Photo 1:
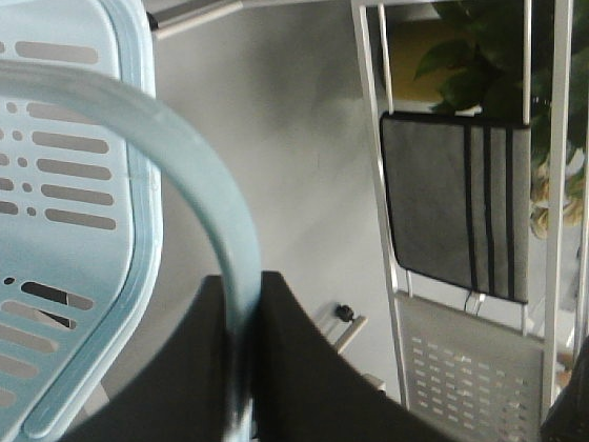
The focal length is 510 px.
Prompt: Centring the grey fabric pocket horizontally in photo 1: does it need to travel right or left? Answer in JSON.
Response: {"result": "left"}

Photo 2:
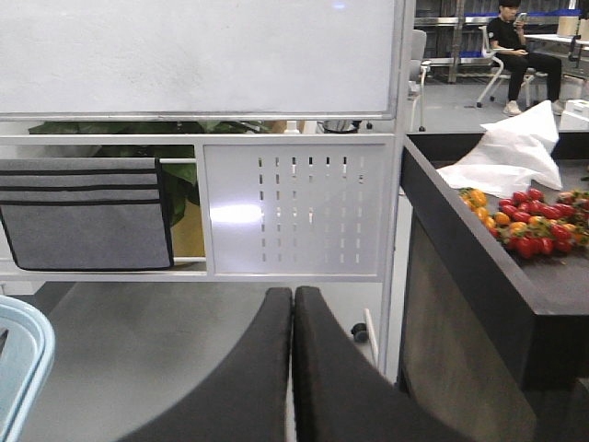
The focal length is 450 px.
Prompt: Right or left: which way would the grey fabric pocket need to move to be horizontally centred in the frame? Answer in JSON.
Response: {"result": "right"}

